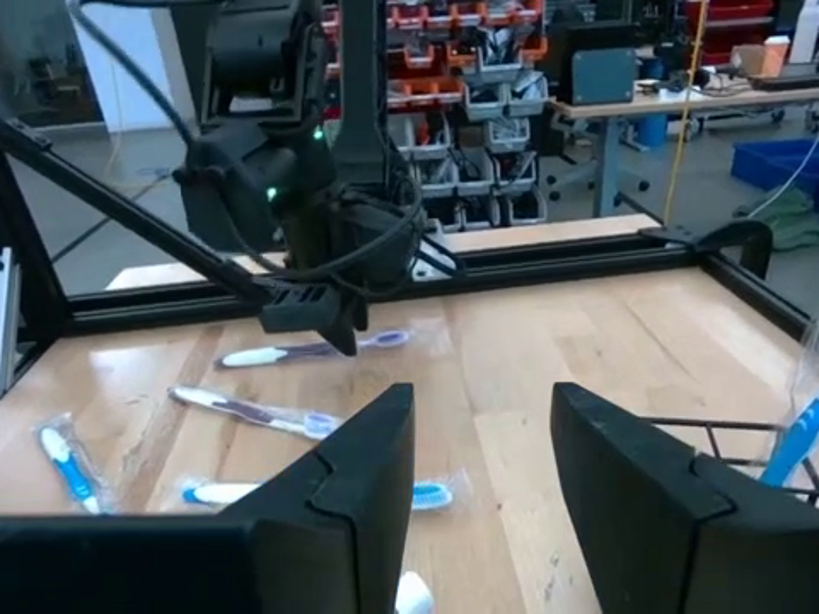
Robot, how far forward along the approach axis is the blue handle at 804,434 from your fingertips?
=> 9.2 cm
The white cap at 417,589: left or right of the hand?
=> left
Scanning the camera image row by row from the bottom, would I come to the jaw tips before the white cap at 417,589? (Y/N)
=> N
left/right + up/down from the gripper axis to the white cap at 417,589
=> 1.7 cm left; 17.8 cm down
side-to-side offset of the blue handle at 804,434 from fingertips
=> 14.1 cm right
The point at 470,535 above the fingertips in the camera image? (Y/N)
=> N
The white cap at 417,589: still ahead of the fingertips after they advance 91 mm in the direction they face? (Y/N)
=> Y
